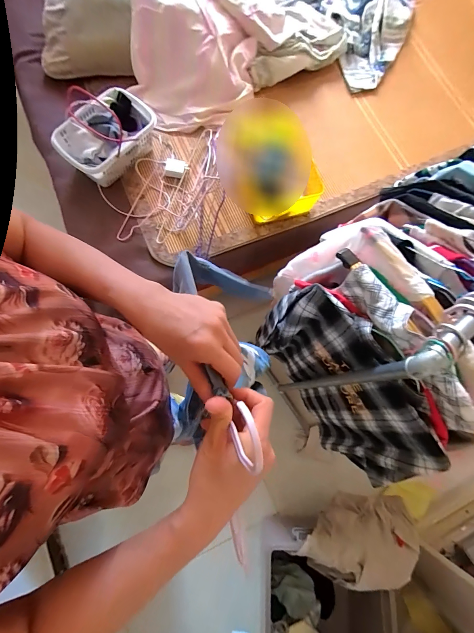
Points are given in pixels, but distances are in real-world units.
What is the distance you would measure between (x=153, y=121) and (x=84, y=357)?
0.887m

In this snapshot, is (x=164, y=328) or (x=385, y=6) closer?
(x=164, y=328)

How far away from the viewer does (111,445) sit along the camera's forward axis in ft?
1.020

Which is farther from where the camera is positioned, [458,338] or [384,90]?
[384,90]

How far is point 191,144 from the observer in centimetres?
101.8

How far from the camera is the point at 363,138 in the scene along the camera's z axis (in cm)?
103.7

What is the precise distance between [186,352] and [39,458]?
0.446ft

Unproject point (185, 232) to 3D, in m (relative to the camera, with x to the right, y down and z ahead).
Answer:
(-0.156, -0.258, 0.945)

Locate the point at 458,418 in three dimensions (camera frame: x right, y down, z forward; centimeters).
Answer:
(32.3, 15.0, 45.1)

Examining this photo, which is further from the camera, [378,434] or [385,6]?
[385,6]

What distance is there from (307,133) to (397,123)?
0.385 meters

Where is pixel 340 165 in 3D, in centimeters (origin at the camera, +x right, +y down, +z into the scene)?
(35.9, -52.2, 106.5)

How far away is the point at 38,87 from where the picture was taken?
102.3cm

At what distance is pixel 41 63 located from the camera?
1000 mm

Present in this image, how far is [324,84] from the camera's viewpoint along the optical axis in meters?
1.124

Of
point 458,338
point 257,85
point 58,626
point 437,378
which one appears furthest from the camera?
point 257,85

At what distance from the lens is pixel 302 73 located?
111.1 cm

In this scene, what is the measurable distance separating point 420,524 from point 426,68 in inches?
65.50

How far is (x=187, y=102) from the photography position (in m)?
1.011

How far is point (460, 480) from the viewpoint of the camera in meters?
1.235

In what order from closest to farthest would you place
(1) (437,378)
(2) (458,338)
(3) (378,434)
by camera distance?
(2) (458,338) → (1) (437,378) → (3) (378,434)

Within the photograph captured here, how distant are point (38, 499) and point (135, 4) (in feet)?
4.141

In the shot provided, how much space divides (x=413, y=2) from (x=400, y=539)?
185.6 centimetres
